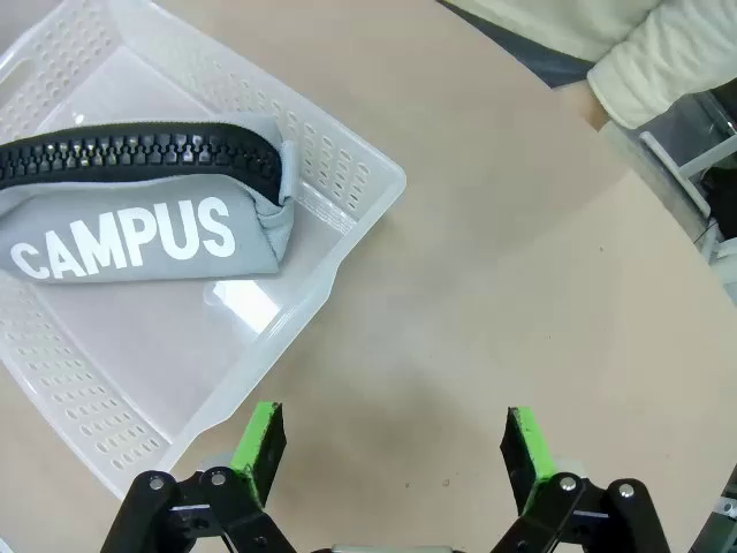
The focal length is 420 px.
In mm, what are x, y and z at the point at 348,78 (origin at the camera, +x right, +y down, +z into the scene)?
(-15, -155, 287)

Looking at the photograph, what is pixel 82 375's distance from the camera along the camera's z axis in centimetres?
21.2

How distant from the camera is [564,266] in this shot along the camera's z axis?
0.284m

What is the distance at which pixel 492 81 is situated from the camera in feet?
0.996

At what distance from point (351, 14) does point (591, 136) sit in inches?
9.00

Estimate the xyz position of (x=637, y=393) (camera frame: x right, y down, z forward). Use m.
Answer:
(0.214, 0.086, 0.277)

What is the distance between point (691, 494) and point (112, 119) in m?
0.594

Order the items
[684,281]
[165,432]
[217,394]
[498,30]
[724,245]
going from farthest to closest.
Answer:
1. [724,245]
2. [498,30]
3. [684,281]
4. [165,432]
5. [217,394]

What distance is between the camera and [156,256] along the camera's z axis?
0.216m

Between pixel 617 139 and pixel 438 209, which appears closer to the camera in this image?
pixel 438 209

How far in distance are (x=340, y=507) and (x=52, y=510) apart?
218 millimetres

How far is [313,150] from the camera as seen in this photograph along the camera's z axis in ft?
0.732

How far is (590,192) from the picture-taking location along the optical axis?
11.74 inches

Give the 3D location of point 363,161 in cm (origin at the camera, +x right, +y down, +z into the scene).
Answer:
(-0.3, -6.2, 20.4)

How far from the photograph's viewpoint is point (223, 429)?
0.238 meters

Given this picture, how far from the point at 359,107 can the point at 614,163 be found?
0.222 metres

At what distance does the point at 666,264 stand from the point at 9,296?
1.656 feet

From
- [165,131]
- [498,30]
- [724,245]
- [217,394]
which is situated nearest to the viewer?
[165,131]

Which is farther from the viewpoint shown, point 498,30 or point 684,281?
point 498,30

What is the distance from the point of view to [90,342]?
233 millimetres

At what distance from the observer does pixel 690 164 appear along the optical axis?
3.692ft

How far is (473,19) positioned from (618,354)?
345 mm

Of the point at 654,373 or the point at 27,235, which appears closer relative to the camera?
the point at 27,235
